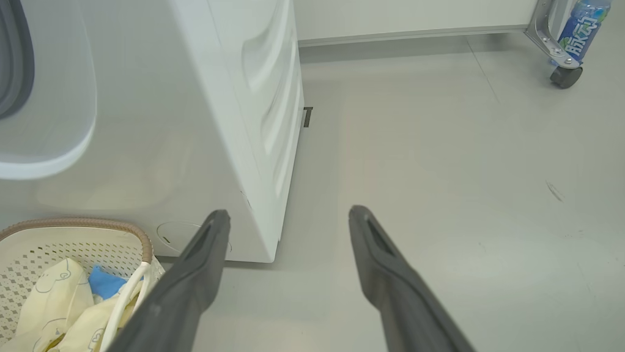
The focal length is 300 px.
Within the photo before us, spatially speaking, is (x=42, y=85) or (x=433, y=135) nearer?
(x=42, y=85)

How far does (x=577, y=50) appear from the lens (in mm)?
748

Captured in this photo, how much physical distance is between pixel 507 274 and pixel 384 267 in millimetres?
464

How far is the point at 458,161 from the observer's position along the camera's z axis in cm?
60.0

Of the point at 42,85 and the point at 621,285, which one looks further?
the point at 621,285

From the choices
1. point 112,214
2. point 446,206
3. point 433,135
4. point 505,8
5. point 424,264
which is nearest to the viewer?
point 112,214

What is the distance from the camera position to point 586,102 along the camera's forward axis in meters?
0.68

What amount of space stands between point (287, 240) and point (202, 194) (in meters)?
0.22

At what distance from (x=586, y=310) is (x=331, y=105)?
1.919 feet

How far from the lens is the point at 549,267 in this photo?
1.481 feet

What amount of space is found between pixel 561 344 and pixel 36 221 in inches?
28.58

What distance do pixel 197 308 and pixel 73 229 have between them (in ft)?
1.50

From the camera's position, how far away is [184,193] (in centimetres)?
33.3

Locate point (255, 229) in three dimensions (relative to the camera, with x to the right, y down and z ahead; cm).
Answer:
(-7.3, 6.9, 38.1)

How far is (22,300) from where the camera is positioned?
0.42 m

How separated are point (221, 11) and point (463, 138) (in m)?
0.56

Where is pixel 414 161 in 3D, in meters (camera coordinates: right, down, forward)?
(0.199, -0.028, 0.609)

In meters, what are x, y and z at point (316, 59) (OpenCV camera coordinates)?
(0.011, -0.349, 0.916)

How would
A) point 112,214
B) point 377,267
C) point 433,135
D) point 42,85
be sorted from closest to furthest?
1. point 377,267
2. point 42,85
3. point 112,214
4. point 433,135

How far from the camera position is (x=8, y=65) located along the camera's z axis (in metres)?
0.24

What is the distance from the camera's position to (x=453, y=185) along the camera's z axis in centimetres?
56.3

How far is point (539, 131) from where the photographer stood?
636 millimetres

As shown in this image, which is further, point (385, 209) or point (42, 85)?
point (385, 209)
